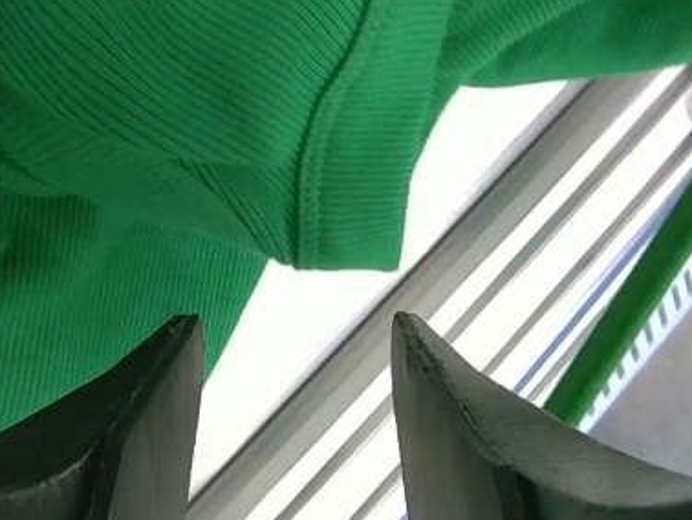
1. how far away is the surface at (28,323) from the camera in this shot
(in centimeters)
~14 centimeters
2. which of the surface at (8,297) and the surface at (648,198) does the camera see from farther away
the surface at (648,198)
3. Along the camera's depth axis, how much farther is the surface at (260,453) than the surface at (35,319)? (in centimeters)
~8 centimeters
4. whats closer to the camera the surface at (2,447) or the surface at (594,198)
the surface at (2,447)
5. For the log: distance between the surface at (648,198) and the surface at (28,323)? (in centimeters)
~25 centimeters
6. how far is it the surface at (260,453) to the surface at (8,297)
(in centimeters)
~11 centimeters
